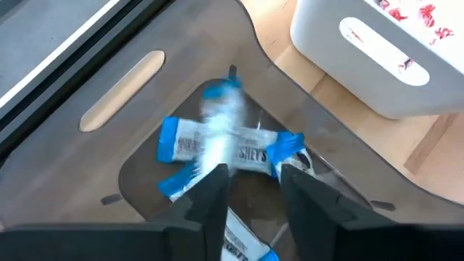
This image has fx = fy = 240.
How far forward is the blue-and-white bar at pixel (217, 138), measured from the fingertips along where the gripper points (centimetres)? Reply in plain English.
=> In the pointing direction, the distance still to close between the jaws and the blue-and-white bar at pixel (217, 138) is 5.7 centimeters.
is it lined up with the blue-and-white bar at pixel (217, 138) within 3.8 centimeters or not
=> Yep
